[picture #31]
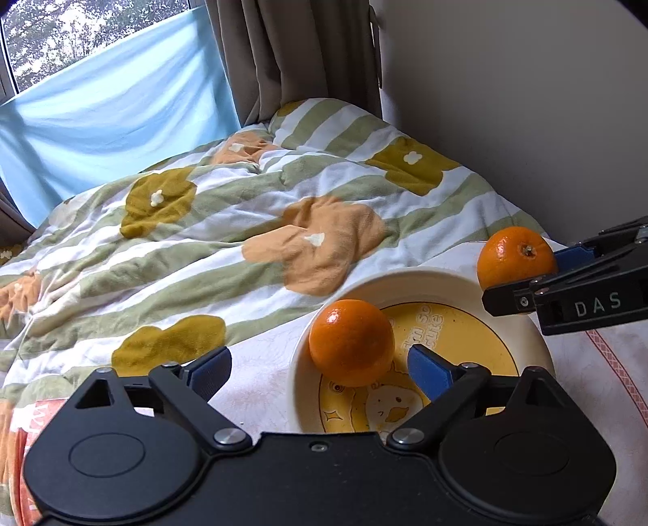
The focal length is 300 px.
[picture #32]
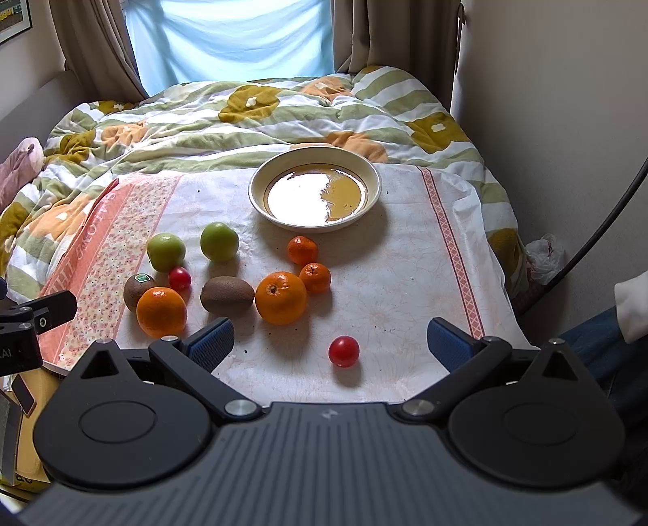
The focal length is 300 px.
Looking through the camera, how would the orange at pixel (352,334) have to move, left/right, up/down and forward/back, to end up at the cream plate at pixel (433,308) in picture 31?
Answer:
Right: 7.9 cm, up: 1.1 cm, forward: 6.1 cm.
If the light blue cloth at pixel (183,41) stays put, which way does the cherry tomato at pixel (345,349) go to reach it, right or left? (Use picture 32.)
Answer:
Left.
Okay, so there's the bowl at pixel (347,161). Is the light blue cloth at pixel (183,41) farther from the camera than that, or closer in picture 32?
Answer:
Farther.
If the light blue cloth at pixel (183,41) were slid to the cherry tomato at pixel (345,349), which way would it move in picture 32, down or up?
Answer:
Down.
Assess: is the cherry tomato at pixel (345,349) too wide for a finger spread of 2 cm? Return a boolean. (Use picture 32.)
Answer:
True
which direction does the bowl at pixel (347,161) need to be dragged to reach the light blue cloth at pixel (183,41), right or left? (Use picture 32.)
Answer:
Left.
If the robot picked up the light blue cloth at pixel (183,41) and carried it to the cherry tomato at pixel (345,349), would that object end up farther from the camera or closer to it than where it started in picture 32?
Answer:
Closer.
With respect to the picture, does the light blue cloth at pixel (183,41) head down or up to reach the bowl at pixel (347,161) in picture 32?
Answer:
Down.
